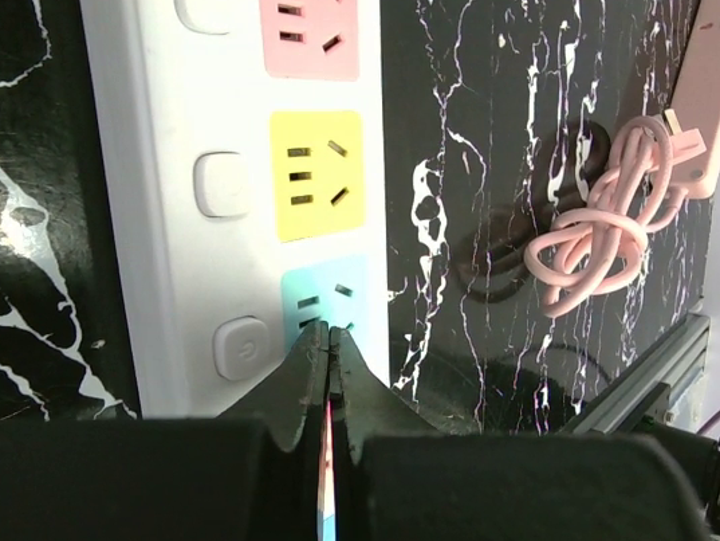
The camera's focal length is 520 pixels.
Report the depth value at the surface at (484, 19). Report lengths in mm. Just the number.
247
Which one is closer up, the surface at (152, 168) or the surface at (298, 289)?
surface at (152, 168)
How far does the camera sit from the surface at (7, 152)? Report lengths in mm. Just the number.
116
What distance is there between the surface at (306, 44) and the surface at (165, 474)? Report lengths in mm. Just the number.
126
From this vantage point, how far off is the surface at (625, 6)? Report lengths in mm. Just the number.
368
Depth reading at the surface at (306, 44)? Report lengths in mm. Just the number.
135
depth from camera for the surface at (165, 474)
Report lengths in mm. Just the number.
32
